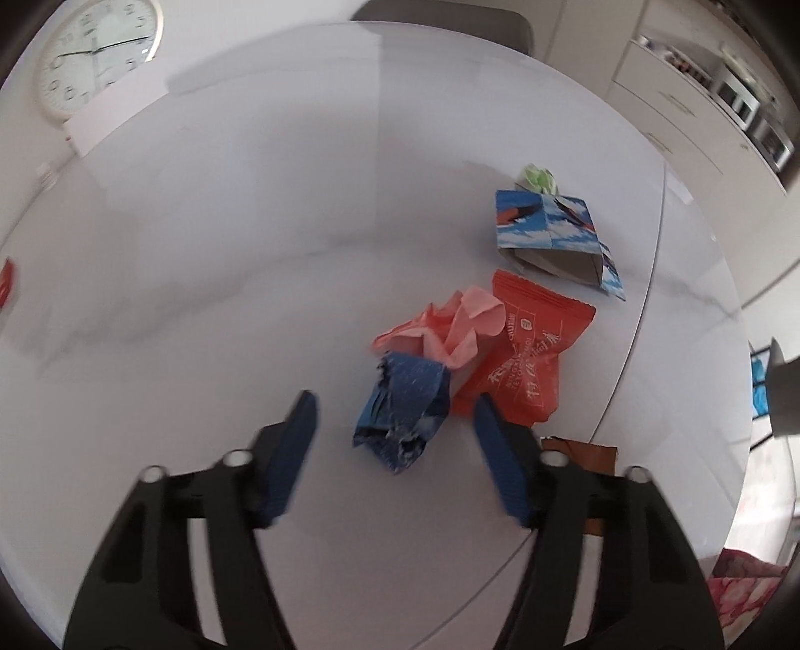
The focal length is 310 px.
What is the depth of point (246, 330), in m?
0.15
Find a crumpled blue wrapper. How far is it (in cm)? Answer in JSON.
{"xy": [400, 425], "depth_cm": 10.7}
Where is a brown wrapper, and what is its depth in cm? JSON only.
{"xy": [580, 452], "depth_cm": 12.3}
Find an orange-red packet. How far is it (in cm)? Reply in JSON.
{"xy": [529, 360], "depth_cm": 12.7}
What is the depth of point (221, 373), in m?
0.14
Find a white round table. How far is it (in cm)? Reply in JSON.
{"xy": [249, 249], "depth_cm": 16.9}
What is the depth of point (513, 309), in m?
0.14
